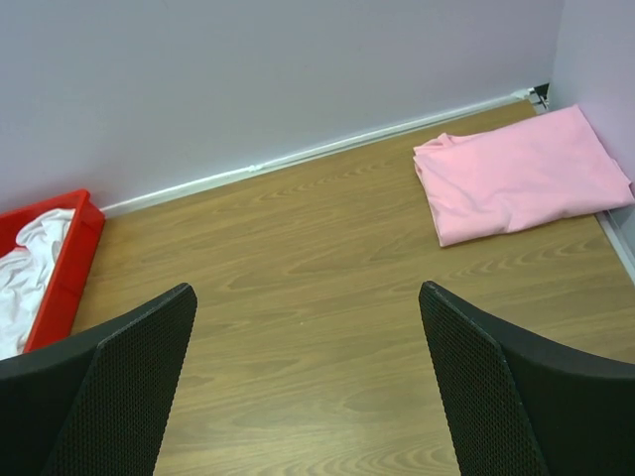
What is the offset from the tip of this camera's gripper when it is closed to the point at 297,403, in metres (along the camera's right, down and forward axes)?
(-0.025, 0.196, 0.365)

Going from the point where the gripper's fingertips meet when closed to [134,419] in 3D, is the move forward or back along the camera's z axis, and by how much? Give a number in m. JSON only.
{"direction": "back", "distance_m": 0.048}

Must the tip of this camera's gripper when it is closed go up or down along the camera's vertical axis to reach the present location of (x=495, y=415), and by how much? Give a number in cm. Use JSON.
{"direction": "down", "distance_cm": 1.9}

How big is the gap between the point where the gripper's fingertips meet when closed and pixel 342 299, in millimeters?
430

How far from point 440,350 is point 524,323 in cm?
41.5

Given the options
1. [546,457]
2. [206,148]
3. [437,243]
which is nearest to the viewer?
[546,457]

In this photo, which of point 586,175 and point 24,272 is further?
point 24,272

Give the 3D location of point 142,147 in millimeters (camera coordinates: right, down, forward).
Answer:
(-343, -179, 747)

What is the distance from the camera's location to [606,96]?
51.8 centimetres

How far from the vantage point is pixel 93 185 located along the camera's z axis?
32.61 inches

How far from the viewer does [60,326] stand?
27.06 inches

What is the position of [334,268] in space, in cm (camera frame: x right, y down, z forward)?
(2.3, 4.3, 60.4)

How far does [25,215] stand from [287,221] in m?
0.622

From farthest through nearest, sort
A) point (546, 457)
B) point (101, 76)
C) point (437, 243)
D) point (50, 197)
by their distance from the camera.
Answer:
1. point (50, 197)
2. point (101, 76)
3. point (437, 243)
4. point (546, 457)

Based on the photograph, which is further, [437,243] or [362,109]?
[362,109]

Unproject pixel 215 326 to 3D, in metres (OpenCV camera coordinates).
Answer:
(-0.166, 0.137, 0.617)

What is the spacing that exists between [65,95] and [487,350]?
0.771m

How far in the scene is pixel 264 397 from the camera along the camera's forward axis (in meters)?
0.532

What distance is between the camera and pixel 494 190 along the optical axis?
0.560 m

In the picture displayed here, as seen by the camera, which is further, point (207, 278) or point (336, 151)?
point (336, 151)

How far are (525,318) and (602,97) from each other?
32.4 centimetres

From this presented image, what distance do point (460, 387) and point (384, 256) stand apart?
484 millimetres

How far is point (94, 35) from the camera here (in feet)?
1.852

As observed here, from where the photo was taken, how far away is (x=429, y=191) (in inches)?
23.43

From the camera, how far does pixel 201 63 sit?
611mm

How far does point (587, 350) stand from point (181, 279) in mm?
613

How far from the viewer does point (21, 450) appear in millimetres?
65
